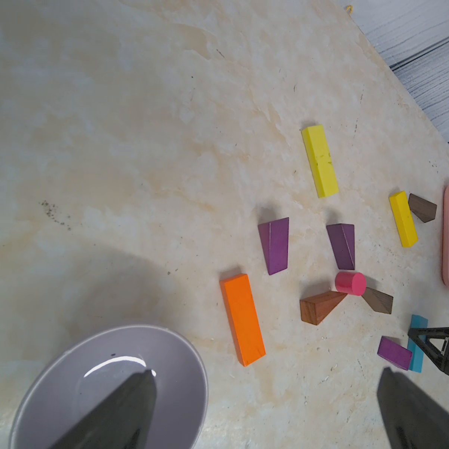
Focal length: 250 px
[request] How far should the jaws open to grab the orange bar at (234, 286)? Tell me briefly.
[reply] Around 3 cm across.
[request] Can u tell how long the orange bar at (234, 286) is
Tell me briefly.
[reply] 9 cm.
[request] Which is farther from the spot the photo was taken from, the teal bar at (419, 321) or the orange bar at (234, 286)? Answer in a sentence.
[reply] That's the teal bar.
